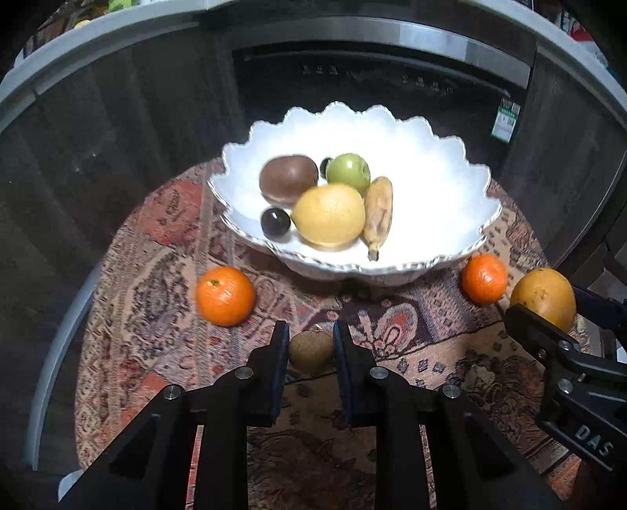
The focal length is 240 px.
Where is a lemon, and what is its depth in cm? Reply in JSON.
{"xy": [327, 215], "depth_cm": 18.7}
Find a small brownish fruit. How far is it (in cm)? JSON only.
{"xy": [312, 351], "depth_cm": 10.9}
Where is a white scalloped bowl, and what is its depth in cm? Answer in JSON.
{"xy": [443, 213], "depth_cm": 22.9}
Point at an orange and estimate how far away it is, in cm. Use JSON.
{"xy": [225, 293], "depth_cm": 17.0}
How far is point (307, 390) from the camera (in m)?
0.157
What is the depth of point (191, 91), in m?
0.361
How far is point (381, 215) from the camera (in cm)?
21.1
